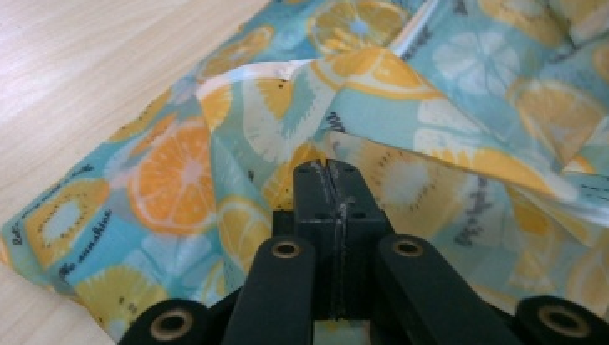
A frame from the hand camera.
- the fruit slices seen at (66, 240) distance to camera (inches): 5.6
